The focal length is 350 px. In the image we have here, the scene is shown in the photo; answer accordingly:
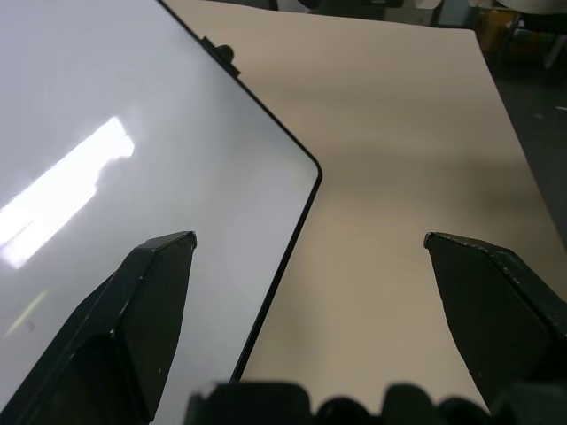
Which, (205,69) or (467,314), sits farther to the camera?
(205,69)

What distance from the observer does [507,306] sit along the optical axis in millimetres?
68

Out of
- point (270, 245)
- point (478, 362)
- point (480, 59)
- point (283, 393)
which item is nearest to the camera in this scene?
point (283, 393)

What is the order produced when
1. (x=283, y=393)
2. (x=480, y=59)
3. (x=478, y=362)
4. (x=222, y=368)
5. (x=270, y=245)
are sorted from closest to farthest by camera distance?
(x=283, y=393) < (x=478, y=362) < (x=222, y=368) < (x=270, y=245) < (x=480, y=59)

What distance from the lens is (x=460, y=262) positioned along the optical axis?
0.282 feet

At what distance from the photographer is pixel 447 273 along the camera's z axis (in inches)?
3.65

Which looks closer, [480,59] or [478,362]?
[478,362]

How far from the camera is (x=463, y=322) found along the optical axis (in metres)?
0.083

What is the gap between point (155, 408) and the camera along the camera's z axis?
7.1cm

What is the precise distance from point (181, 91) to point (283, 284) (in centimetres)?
12.3

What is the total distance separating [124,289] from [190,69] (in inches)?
6.64

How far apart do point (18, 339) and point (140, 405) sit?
7.3cm

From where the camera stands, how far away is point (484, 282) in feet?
0.248

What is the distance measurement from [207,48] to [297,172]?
9.5 centimetres

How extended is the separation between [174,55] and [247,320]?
5.92 inches

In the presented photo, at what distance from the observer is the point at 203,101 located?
19.8 centimetres

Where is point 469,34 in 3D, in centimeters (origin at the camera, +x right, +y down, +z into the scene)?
(27.4, -26.5, 50.7)

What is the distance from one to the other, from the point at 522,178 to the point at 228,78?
0.249 metres

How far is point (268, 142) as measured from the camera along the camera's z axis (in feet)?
0.736

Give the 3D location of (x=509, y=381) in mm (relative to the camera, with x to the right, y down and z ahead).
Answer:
(44, 32, 67)

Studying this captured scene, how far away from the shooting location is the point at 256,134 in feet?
0.718

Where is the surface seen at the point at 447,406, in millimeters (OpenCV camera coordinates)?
(26, 31, 55)

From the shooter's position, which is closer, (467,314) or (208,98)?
(467,314)
